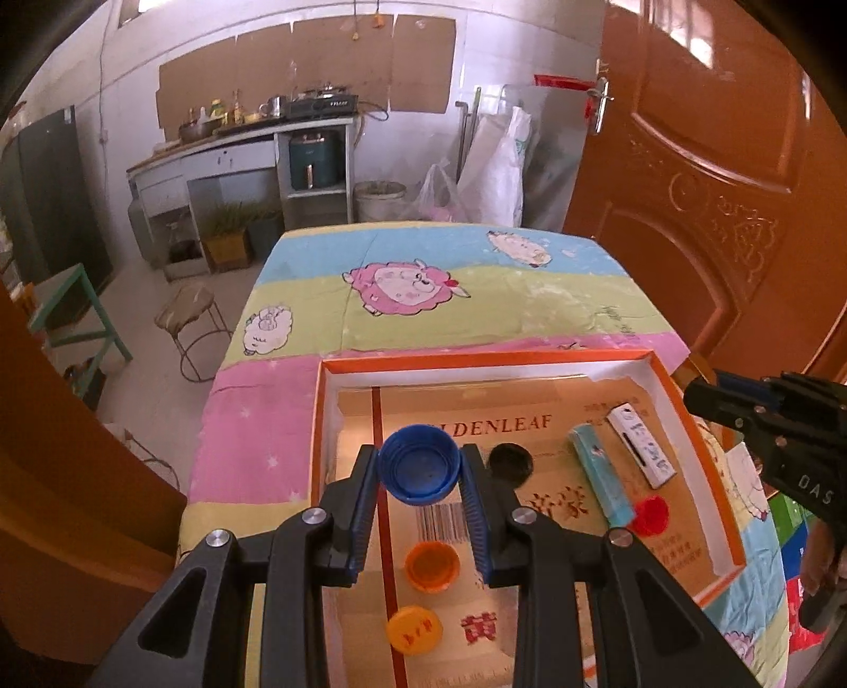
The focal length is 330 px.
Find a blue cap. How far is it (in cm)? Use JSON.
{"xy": [419, 462], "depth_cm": 11.8}
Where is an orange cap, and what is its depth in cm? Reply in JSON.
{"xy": [433, 564], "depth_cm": 15.2}
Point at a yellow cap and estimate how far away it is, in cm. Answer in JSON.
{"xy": [416, 629], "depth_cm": 12.9}
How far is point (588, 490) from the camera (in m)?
0.194
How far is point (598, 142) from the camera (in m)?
0.656
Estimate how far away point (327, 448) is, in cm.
20.3
